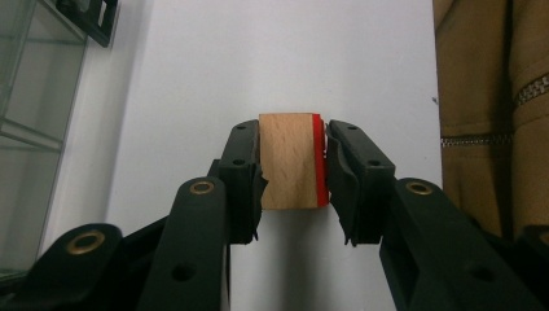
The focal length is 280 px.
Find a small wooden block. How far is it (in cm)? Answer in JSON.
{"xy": [289, 161], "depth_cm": 9.2}
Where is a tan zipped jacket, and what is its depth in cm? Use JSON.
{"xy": [492, 110], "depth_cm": 16.0}
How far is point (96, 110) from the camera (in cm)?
11.6
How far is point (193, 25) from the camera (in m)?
0.127
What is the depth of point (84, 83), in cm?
11.9
